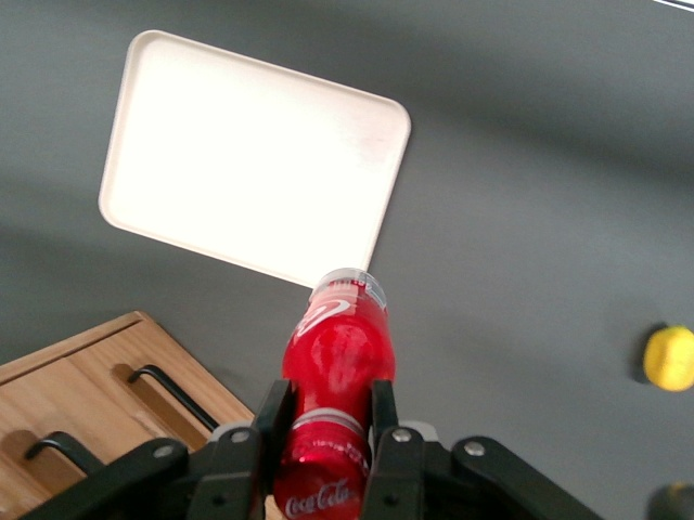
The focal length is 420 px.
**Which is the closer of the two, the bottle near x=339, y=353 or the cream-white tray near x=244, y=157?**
The bottle

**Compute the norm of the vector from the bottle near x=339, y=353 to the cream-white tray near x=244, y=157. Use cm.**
Approximately 46.0 cm

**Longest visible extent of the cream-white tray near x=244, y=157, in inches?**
Approximately 15.2 in

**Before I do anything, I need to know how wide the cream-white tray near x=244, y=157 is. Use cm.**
Approximately 26.9 cm

